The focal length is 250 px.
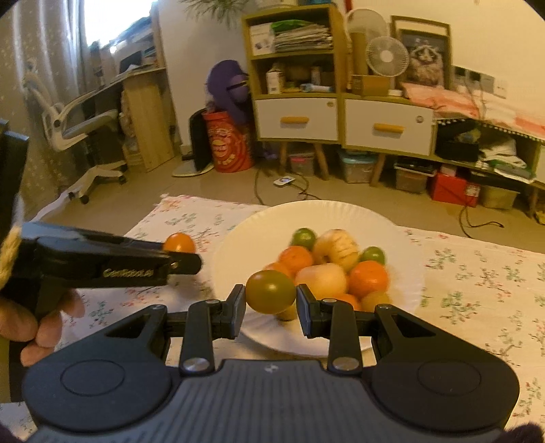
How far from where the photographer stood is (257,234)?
11.72 inches

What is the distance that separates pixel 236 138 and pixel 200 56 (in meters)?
0.625

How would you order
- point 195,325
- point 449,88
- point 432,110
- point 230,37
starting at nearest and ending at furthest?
point 195,325 < point 432,110 < point 449,88 < point 230,37

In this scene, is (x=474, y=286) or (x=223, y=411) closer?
(x=223, y=411)

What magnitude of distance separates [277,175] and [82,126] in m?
1.288

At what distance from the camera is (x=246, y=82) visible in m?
1.030

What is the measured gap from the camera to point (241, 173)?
131.2cm

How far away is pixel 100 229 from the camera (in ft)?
3.518

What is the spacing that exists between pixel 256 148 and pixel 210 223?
41.66 inches

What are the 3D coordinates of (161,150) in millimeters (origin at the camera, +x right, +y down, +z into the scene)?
(-786, -592, 1649)

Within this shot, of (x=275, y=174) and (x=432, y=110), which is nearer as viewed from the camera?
(x=432, y=110)

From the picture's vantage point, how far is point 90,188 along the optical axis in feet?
4.846

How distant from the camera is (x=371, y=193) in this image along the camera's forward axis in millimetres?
1014

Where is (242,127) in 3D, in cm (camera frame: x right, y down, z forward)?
(-14.5, -53.7, 122.0)

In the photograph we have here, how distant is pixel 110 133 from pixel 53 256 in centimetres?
192.0

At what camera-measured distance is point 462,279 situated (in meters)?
0.230

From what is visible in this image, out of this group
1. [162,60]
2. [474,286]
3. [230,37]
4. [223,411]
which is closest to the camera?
[223,411]

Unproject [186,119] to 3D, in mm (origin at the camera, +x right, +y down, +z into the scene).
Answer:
(-571, -764, 1542)

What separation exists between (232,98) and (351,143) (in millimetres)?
597

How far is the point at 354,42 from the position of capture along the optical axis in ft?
2.589

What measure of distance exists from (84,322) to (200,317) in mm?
272

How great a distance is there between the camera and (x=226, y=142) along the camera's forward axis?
124.2 cm

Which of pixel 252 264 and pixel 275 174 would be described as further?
pixel 275 174
